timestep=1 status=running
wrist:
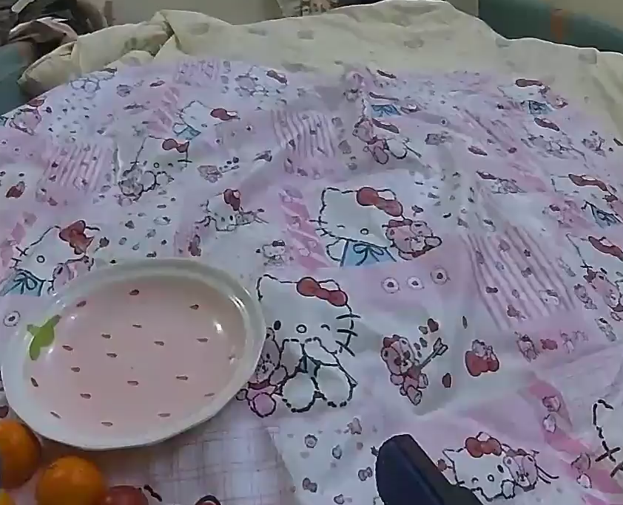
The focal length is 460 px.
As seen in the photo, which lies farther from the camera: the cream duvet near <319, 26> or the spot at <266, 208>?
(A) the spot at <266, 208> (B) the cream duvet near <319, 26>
B
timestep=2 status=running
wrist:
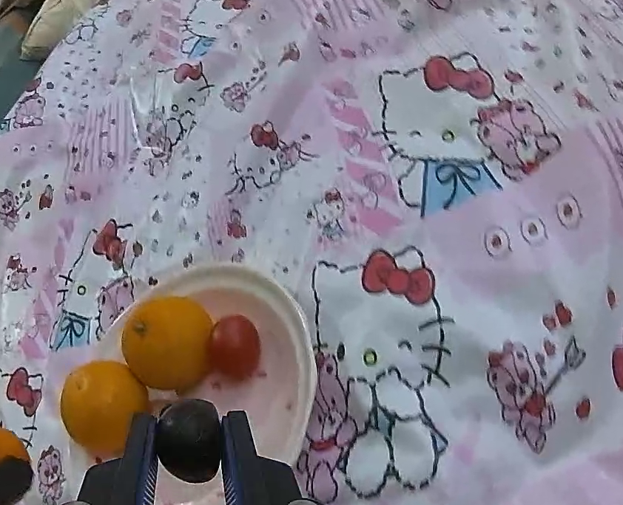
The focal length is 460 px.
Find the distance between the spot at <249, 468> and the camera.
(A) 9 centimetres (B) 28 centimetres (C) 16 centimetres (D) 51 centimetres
A
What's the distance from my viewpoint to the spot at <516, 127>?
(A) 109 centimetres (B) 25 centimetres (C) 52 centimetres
B
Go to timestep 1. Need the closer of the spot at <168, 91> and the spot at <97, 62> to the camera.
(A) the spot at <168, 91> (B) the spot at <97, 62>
A
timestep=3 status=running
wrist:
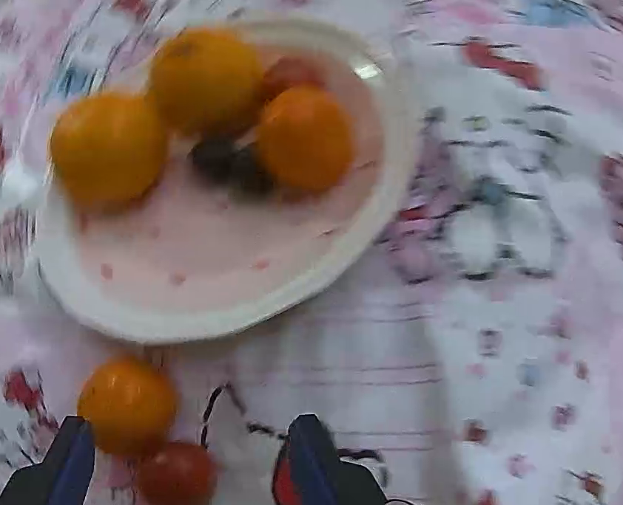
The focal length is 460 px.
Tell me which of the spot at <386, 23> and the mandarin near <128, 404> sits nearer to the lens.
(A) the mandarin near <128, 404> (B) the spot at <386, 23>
A
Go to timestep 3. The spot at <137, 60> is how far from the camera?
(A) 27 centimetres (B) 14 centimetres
A
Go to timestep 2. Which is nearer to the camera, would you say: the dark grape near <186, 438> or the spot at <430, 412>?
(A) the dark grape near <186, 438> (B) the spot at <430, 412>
A
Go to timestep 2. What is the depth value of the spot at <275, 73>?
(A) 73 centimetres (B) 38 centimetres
B
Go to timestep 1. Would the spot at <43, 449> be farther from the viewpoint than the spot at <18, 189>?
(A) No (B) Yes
A
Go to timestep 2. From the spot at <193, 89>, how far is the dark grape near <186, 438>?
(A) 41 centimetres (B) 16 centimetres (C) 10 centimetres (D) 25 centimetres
A
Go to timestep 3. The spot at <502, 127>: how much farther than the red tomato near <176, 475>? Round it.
3 centimetres
